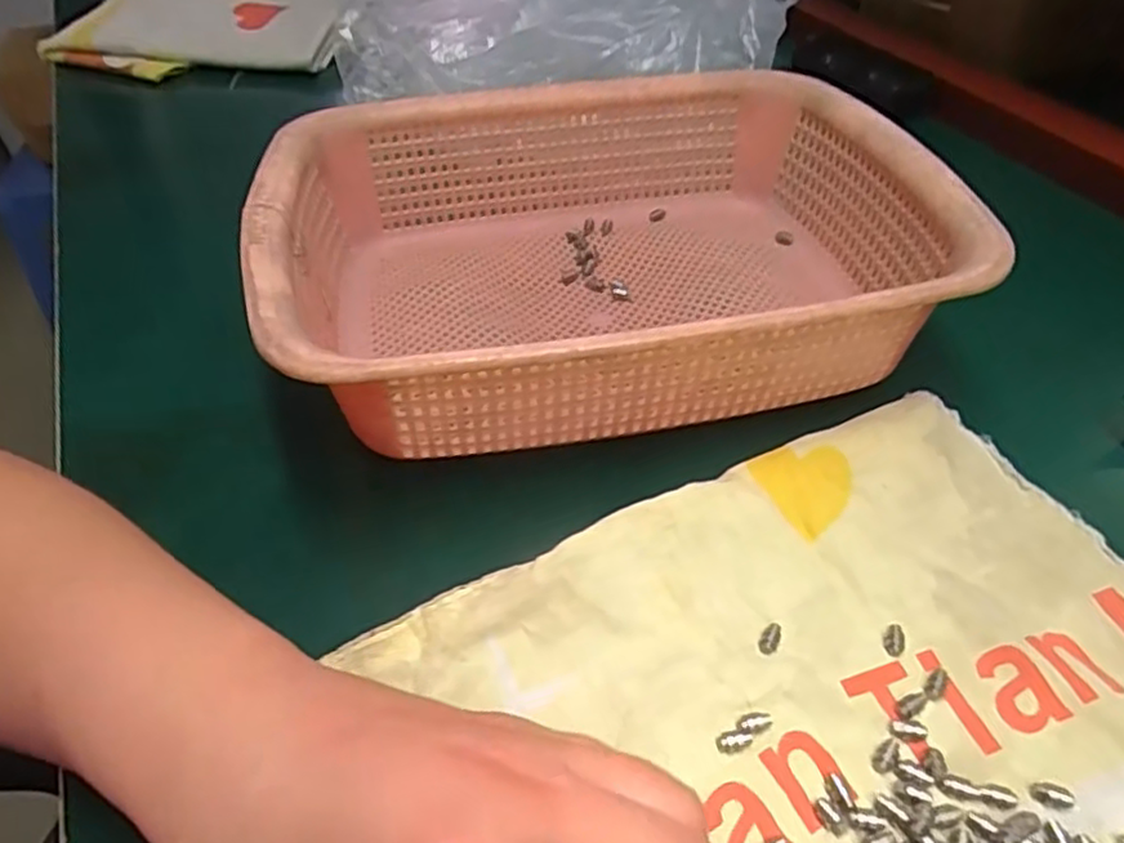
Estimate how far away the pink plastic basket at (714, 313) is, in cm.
35.1
